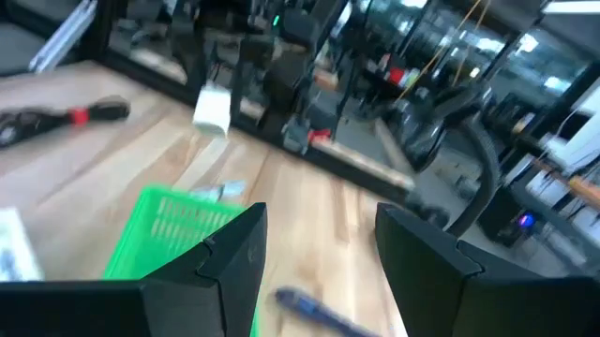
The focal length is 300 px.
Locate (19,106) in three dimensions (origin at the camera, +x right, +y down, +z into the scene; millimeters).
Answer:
(-356, -77, 384)

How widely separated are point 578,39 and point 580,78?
447mm

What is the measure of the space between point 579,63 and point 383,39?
2.359 meters

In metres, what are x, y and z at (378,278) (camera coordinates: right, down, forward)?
(0.112, 0.158, 0.426)

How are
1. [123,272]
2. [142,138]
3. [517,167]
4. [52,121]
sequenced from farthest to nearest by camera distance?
1. [517,167]
2. [142,138]
3. [52,121]
4. [123,272]

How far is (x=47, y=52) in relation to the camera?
0.479 m

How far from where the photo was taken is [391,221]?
0.302ft

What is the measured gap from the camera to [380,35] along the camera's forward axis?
3.767 meters

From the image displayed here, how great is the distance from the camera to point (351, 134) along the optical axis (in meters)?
3.342

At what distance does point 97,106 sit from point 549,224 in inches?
143.28

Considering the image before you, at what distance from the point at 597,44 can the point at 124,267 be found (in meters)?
5.129

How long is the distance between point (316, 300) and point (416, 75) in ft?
12.565

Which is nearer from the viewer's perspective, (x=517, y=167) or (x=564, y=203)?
(x=564, y=203)

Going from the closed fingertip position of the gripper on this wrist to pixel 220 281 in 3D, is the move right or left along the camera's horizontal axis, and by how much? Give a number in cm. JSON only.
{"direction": "left", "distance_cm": 2.5}

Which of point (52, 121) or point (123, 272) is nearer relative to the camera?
point (123, 272)

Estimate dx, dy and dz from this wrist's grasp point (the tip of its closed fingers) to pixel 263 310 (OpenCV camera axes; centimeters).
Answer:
(-4.5, 12.7, 19.7)

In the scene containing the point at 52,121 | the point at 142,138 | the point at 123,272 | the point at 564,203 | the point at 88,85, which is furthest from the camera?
the point at 564,203

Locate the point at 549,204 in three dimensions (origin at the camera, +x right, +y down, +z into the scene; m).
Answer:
(2.558, 0.390, 3.058)

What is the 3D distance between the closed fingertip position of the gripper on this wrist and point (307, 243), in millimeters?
324

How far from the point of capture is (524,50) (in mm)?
3673

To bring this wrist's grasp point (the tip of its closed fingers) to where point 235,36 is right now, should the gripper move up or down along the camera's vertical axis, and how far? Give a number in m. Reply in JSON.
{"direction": "up", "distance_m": 0.149}

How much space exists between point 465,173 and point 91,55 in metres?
4.336

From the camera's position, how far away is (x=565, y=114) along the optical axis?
339.3 cm

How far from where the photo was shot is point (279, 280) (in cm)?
34.6

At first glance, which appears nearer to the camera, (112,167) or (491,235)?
(112,167)

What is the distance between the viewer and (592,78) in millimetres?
3551

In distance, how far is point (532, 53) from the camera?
144.54 inches
